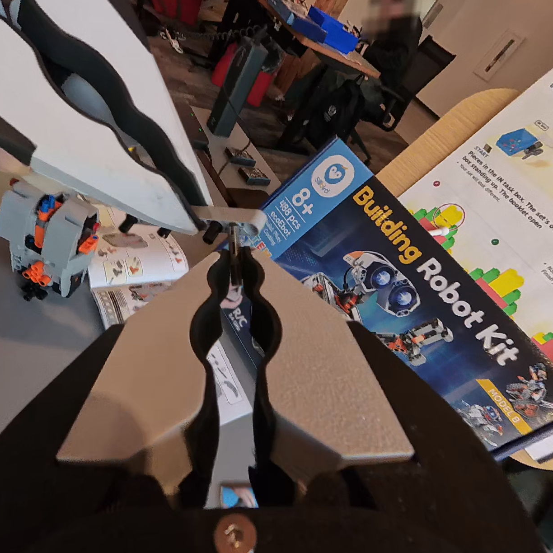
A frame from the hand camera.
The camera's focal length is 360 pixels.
- Is it the case that the surface at (53,348) is closer to the camera than the surface at (166,84)?
- yes
- Tell me the distance between the surface at (111,405) and the surface at (53,348).
- ~31.0cm
- Need the farther of the surface at (111,405) and the surface at (112,263) from the camera.
- the surface at (112,263)
- Of the surface at (306,479) and the surface at (71,307), is the latter farther from the camera?
- yes
- Looking at this photo, what's the depth of the surface at (447,168)?
- ~42.1cm
